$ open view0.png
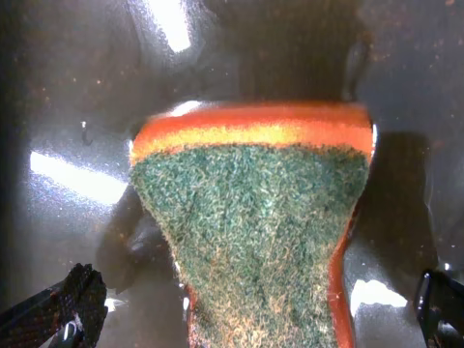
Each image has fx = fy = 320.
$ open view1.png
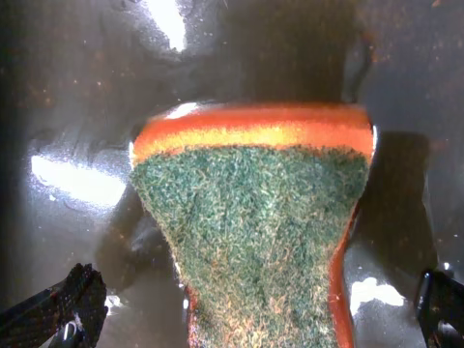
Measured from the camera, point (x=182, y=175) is 82 mm away.
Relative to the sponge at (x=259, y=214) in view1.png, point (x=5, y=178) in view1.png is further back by 26 mm.
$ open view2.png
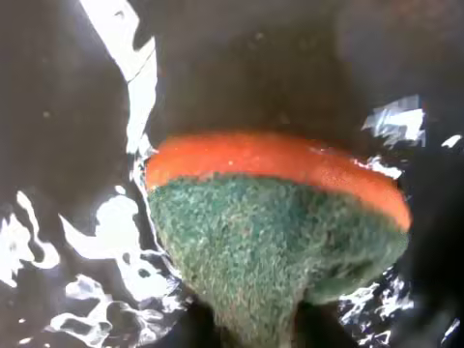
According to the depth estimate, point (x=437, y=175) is 79 mm from the camera.
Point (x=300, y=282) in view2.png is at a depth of 71 mm.
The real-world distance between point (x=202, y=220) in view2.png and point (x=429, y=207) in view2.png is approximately 62 mm.
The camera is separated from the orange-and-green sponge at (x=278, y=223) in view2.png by 69 mm.
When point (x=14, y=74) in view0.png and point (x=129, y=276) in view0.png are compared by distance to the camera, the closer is point (x=14, y=74) in view0.png.
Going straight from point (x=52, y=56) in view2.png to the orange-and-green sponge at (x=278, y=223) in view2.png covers 64 mm.
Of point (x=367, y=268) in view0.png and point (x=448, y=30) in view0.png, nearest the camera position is point (x=448, y=30) in view0.png.
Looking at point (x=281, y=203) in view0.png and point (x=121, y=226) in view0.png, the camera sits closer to point (x=281, y=203) in view0.png.
